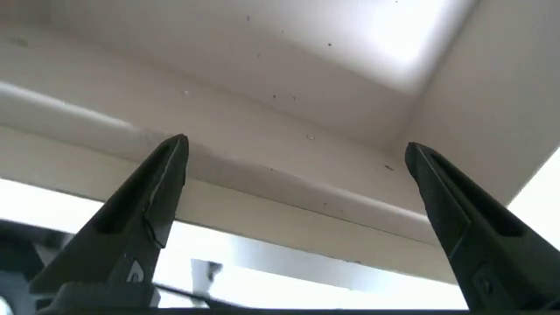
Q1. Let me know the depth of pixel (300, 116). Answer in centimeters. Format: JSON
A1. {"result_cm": 26.6}

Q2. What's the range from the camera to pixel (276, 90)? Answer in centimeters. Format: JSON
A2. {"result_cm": 25.3}

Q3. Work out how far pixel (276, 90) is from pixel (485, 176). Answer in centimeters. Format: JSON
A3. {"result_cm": 17.1}

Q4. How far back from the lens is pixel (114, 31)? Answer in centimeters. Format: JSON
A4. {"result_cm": 21.7}

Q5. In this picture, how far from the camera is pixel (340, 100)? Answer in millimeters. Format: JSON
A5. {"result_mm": 264}

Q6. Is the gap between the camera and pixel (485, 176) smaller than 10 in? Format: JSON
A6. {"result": true}

